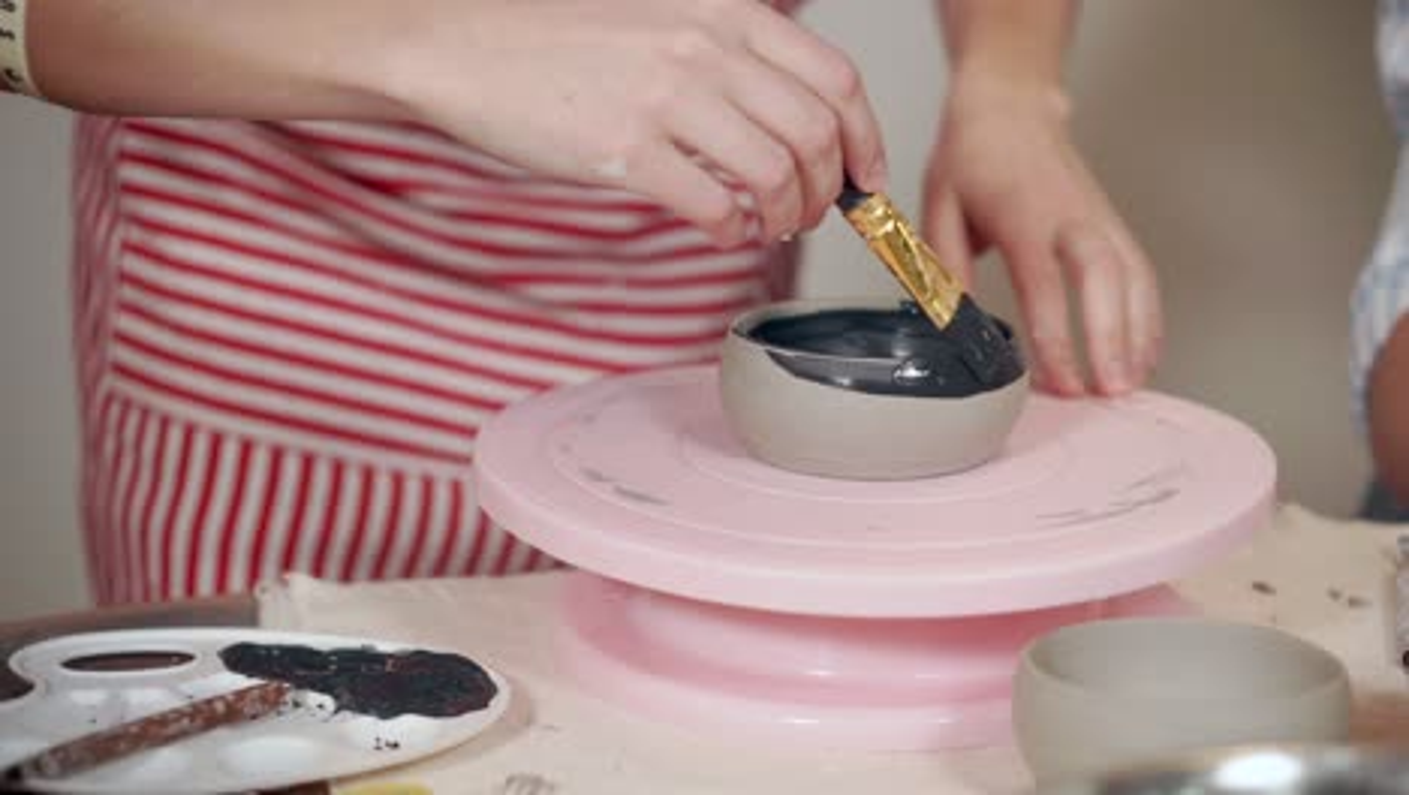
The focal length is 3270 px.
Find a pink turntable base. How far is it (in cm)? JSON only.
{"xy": [853, 555], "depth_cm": 112.8}
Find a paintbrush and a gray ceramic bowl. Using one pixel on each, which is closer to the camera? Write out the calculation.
Paintbrush: pixel (931, 287), depth: about 122.0 cm
Gray ceramic bowl: pixel (1169, 694), depth: about 107.8 cm
Compare the depths: 107.8 < 122.0
Closer to the camera: gray ceramic bowl
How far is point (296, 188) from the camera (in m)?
1.445
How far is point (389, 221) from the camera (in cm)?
145.2
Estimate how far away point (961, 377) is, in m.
1.210
